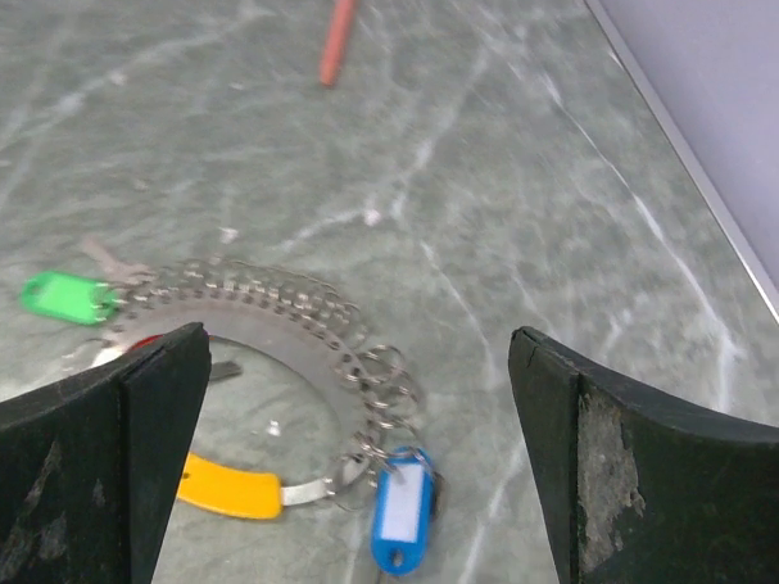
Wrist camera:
**Is the separation between the blue-tagged key at (407, 484) and the tool tip below 20 centimeters?
A: No B: Yes**
B

**fingertips to the green-tagged key at (64, 297), forward component along the gripper's pointing direction only?
A: 10.2 centimeters B: 6.5 centimeters**
B

**Is the green-tagged key at (64, 297) left or right of the robot hand?
A: left B: right**
A

